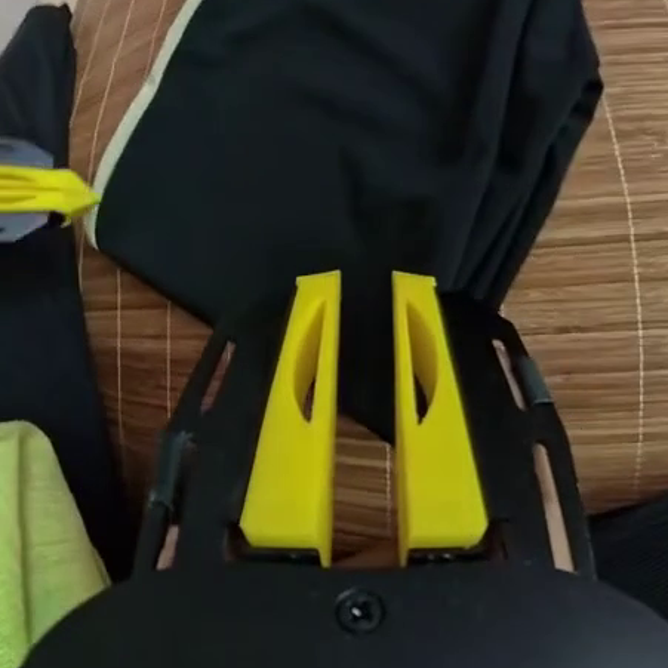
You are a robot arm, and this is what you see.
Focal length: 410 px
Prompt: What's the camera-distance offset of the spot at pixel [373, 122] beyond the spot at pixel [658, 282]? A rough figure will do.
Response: Around 7 cm

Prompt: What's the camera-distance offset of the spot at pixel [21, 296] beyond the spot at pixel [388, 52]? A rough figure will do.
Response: Around 9 cm

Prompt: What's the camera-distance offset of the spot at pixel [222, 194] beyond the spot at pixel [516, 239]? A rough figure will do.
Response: Around 9 cm

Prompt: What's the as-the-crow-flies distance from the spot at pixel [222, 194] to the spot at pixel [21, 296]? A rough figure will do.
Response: Around 23 cm

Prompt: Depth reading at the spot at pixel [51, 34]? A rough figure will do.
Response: Around 42 cm

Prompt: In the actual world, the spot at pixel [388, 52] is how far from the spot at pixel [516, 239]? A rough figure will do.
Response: Around 16 cm

